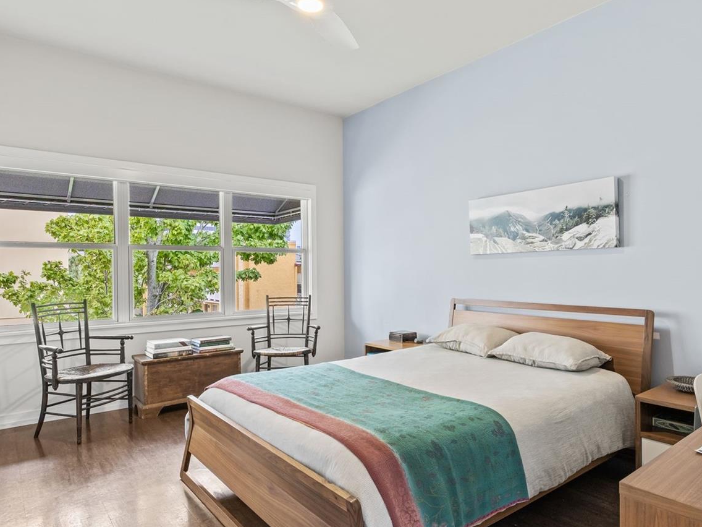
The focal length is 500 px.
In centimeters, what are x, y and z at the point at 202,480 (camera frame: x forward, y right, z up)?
(289, -83, -123)

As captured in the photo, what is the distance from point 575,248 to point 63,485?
136 inches

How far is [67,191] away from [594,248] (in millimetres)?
4175

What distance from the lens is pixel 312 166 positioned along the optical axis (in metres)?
5.54

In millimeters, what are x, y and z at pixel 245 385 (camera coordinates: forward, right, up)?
(2788, -571, -667)

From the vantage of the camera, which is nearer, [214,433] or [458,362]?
[214,433]

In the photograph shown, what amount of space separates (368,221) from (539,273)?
7.27ft

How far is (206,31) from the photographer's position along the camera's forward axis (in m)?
3.75

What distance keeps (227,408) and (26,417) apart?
244 cm

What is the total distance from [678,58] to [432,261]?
95.7 inches

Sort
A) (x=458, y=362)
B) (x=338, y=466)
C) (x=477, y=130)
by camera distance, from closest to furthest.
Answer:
(x=338, y=466) → (x=458, y=362) → (x=477, y=130)

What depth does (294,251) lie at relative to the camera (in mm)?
5547

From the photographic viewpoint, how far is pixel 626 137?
121 inches

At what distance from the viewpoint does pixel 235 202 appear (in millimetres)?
5201

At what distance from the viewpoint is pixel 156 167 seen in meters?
4.61

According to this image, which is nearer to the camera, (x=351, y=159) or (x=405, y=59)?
(x=405, y=59)

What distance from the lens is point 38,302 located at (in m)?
4.25

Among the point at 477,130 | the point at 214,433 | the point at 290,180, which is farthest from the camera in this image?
the point at 290,180

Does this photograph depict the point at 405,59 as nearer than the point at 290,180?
Yes

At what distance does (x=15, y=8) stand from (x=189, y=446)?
10.2 ft

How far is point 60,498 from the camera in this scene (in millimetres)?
2788

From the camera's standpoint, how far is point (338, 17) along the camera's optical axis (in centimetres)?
287

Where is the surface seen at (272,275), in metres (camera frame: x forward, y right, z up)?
(5.41, -0.81, -0.13)
